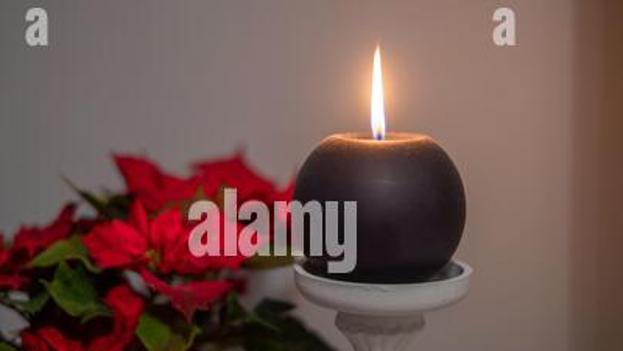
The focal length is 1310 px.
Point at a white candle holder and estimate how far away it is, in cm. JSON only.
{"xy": [382, 347], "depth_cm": 62.3}
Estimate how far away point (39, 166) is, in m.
0.80
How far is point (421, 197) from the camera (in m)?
0.58
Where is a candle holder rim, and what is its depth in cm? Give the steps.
Location: (383, 294)
Endpoints: (301, 292), (466, 294)
Apparent size = √((466 - 301)² + (294 - 292)²) = 165 px
Physical size ≈ 7.5 cm
Depth = focal length × physical size / apparent size = 1310 × 7.5 / 165 = 59.5 cm
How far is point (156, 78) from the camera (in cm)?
78.7
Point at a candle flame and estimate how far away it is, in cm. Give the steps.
Location: (377, 99)
Endpoints: (377, 46), (377, 139)
Apparent size = 139 - 46 = 93 px
Physical size ≈ 4.5 cm
Depth = focal length × physical size / apparent size = 1310 × 4.5 / 93 = 63.4 cm
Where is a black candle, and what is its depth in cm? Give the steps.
Location: (388, 202)
Endpoints: (335, 136), (441, 269)
Apparent size = √((441 - 335)² + (269 - 136)²) = 170 px
Physical size ≈ 7.6 cm
Depth = focal length × physical size / apparent size = 1310 × 7.6 / 170 = 58.6 cm
